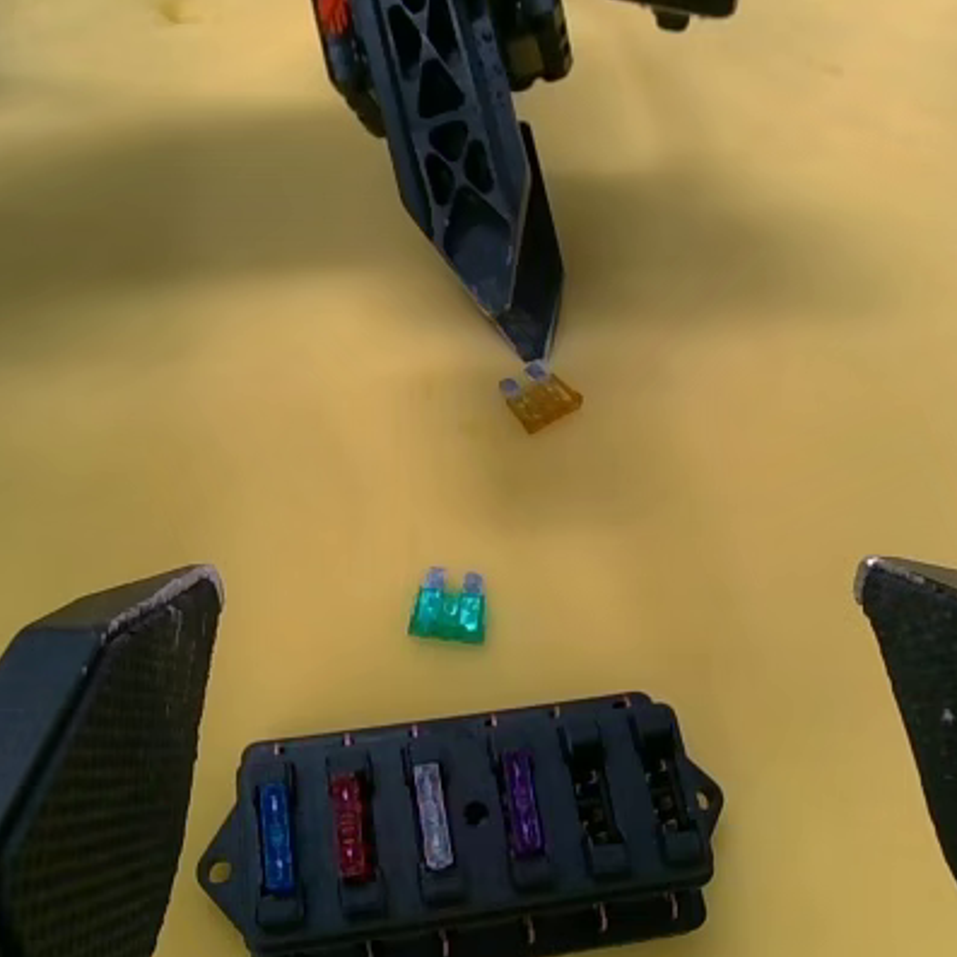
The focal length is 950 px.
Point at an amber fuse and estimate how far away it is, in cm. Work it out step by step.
Position in the image: (545, 398)
Endpoints: (512, 411), (565, 381)
Size in the image = √((565 − 512)² + (411 − 381)²) = 61 px
Actual size ≈ 1.8 cm
Distance = focal length × actual size / size in the image = 950 × 1.8 / 61 = 28.0 cm
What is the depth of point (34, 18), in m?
0.33
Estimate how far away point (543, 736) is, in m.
0.20
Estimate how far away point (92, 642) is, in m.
0.07
